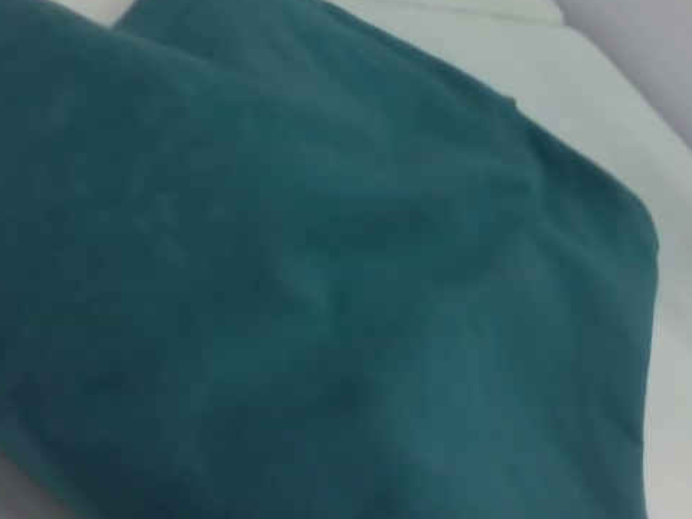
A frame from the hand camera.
How far back from the lens is the spot at pixel (244,499)?
A: 129 mm B: 184 mm
Answer:
B
farther from camera: the spot at pixel (645,87) or the spot at pixel (669,332)?
A: the spot at pixel (645,87) B: the spot at pixel (669,332)
Answer:
A
How far away does the spot at pixel (639,6) sit from the point where this was shot?
A: 692 mm B: 332 mm
Answer:
A
